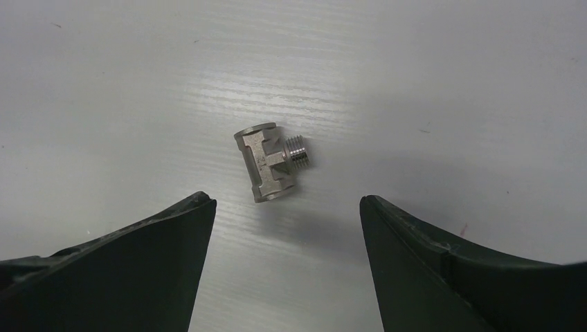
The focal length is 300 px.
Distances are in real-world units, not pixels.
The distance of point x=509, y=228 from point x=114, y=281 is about 7.8 in.
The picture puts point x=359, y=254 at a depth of 7.4 in.
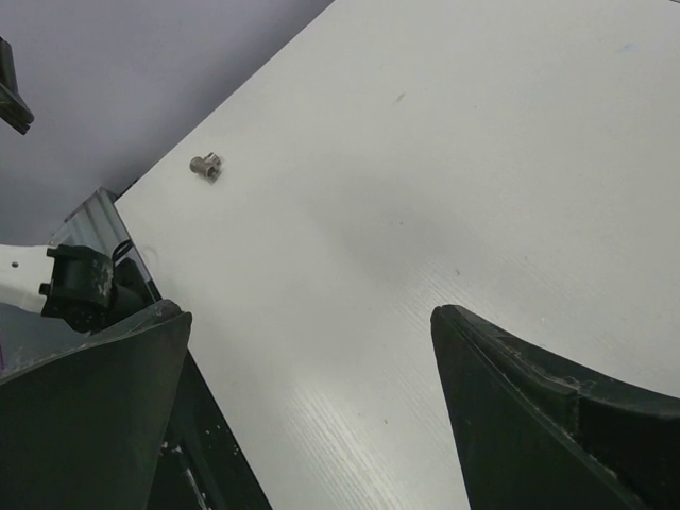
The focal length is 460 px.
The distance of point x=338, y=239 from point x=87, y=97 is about 18.3 in.
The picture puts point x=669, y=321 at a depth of 15.9 in.
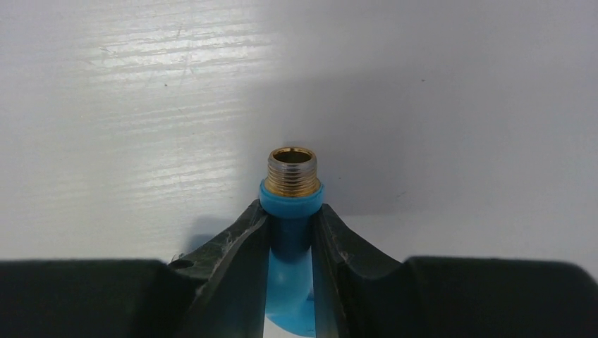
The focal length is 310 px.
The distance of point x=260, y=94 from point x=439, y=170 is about 3.7 in.
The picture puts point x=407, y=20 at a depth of 4.8 in.
